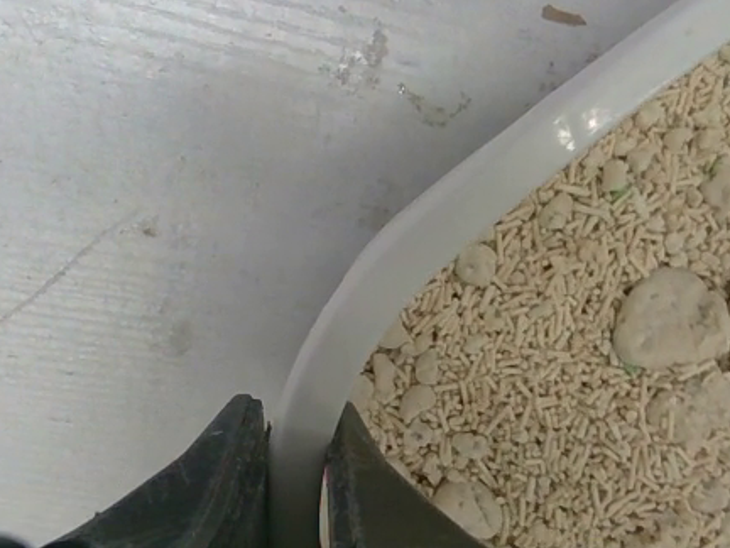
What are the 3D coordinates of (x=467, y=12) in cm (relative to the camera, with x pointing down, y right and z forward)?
(-6.7, 2.6, 19.6)

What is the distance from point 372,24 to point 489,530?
14.1cm

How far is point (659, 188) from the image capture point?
0.648ft

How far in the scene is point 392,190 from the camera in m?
0.204

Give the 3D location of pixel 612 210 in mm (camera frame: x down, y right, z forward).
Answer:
(-16, 64, 196)

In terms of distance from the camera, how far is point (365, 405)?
18.9cm

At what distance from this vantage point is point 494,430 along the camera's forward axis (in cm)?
20.0

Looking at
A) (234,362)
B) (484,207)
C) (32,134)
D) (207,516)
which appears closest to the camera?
(207,516)

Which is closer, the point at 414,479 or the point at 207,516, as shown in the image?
the point at 207,516

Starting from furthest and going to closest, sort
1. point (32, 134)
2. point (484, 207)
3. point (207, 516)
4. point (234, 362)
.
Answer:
point (234, 362) → point (32, 134) → point (484, 207) → point (207, 516)

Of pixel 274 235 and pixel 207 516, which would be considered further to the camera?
pixel 274 235

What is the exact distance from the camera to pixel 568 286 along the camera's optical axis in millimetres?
198

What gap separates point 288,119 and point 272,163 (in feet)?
0.040

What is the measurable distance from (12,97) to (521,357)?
148 mm

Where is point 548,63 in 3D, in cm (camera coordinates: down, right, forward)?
(-5.6, 4.9, 20.2)

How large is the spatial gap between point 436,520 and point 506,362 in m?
0.119

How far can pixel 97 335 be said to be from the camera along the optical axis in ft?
0.656

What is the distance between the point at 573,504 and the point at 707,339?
0.060m

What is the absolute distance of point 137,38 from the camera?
0.184 metres

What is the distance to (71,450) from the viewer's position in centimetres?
20.6

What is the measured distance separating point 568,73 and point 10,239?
0.510 feet

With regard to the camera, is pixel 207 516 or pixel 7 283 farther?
pixel 7 283

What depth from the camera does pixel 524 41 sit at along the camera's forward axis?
200 mm
